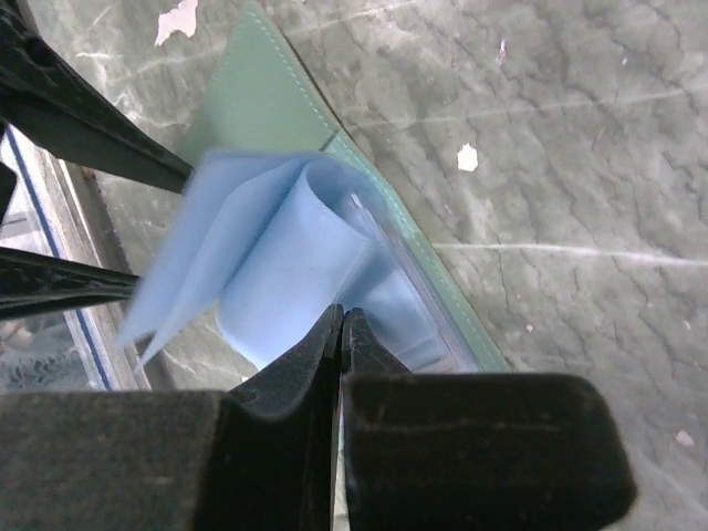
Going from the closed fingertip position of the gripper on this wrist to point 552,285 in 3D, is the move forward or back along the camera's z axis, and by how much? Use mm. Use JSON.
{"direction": "back", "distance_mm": 23}

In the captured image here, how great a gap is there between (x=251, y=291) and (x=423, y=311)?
65mm

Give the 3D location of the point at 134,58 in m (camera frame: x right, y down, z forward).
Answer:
(-0.116, -0.104, 0.219)

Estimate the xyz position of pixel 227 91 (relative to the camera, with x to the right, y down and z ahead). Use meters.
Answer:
(-0.058, -0.073, 0.186)

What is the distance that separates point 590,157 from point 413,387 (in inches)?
4.13

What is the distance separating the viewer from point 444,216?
0.464ft

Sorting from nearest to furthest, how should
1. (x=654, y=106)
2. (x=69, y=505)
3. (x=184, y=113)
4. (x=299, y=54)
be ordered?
(x=69, y=505), (x=654, y=106), (x=299, y=54), (x=184, y=113)

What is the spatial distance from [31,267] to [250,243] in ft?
0.22

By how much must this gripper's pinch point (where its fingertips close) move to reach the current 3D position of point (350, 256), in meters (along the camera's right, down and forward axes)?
(-0.001, -0.019, -0.004)

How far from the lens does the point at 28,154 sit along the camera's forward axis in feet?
1.04

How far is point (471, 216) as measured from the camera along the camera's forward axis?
0.447 ft

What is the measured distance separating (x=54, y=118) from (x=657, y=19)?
0.17m

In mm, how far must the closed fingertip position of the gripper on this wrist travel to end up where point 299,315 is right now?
22

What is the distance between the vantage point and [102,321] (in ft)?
1.01

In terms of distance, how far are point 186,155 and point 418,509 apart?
0.705ft

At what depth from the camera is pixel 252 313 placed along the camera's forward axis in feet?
0.54

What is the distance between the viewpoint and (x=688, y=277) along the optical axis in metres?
0.11

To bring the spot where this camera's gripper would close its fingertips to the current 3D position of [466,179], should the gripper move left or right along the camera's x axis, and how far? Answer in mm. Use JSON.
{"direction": "right", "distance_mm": 35}

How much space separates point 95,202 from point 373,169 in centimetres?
22.9

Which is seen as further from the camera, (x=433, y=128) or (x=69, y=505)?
(x=433, y=128)

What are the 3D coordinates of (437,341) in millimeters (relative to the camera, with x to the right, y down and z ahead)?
(26, 27, 149)

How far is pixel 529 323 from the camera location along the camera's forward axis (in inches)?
5.25

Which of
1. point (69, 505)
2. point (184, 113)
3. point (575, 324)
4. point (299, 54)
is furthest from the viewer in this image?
point (184, 113)

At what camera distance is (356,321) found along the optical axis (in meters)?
0.13

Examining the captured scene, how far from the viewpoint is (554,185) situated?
0.12 meters

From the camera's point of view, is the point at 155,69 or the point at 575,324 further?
the point at 155,69

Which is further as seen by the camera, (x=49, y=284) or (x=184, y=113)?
(x=184, y=113)
